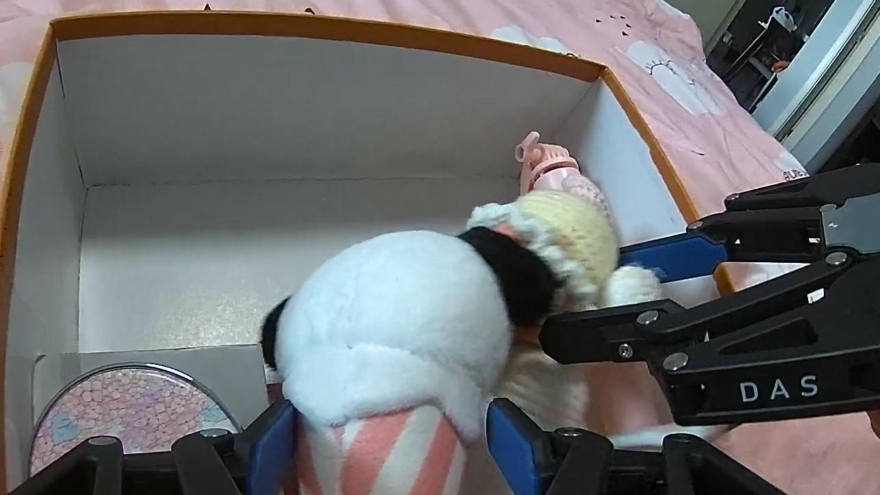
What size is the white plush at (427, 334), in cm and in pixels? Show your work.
Physical span: about 7.5 cm
Edges: (280, 320), (511, 342)
Span in pixels = sqrt((511 - 280)^2 + (342 - 320)^2) = 232 px
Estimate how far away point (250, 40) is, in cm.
19.5
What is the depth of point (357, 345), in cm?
14.7
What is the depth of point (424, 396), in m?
0.14
